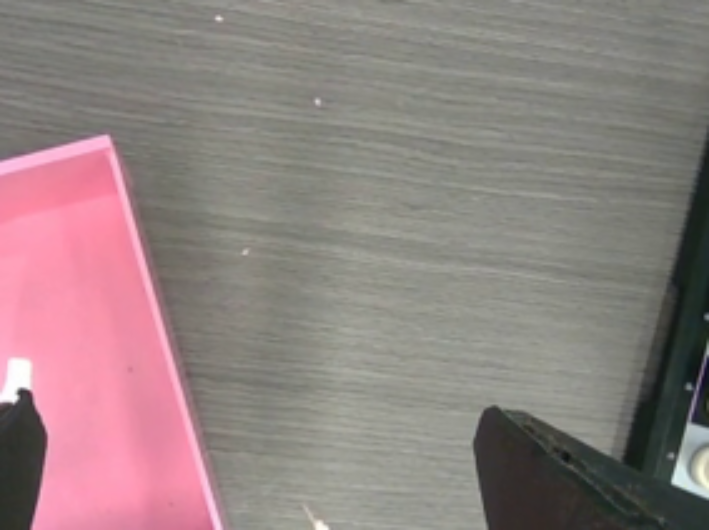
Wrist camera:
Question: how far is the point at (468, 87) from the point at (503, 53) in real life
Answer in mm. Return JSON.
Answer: {"estimate_mm": 22}

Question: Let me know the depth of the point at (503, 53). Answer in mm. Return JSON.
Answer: {"estimate_mm": 360}

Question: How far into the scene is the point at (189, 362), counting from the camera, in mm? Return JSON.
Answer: {"estimate_mm": 327}

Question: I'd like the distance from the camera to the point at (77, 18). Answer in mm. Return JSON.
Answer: {"estimate_mm": 330}

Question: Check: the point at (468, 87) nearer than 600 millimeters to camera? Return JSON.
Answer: {"estimate": true}

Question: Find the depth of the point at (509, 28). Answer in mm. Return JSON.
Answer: {"estimate_mm": 362}

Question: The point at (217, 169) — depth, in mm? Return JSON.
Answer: {"estimate_mm": 335}

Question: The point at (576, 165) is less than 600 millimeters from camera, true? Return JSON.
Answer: {"estimate": true}

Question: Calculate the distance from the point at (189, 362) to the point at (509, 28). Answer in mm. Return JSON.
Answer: {"estimate_mm": 206}

